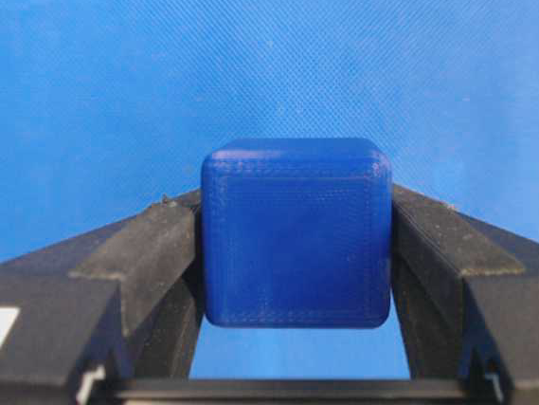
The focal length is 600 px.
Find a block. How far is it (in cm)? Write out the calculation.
Location: (297, 210)
Endpoints: (203, 233), (389, 233)
Apparent span = 389 - 203 = 186 px
Actual span ≈ 3.8 cm
Distance = focal length × actual span / apparent span = 600 × 3.8 / 186 = 12.3 cm
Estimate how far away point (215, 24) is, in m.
0.20
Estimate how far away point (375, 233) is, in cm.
12.1
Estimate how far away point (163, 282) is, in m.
0.11
